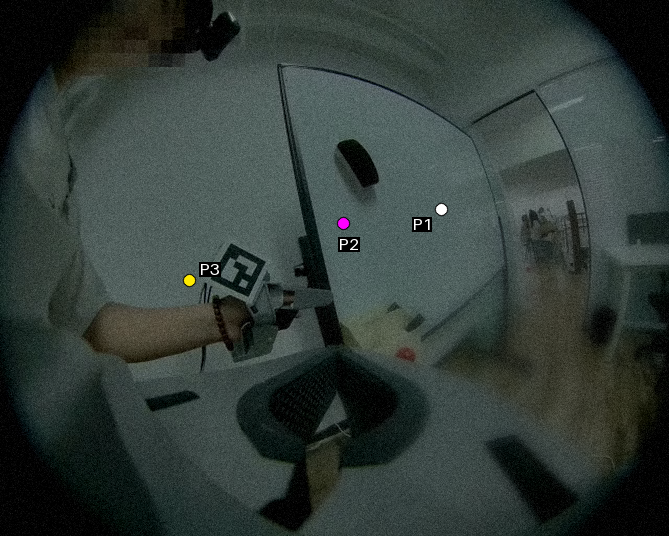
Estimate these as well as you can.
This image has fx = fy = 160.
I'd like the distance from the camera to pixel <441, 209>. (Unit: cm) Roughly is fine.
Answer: Pixel <441, 209> has a depth from the camera of 44 centimeters.
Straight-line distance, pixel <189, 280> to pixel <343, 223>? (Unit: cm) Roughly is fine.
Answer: The 3D distance between pixel <189, 280> and pixel <343, 223> comes to 68 centimeters.
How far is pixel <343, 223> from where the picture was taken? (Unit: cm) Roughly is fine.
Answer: Along the camera's viewing axis, pixel <343, 223> is 31 centimeters out.
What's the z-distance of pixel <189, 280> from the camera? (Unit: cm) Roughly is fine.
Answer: Pixel <189, 280> has a depth from the camera of 52 centimeters.
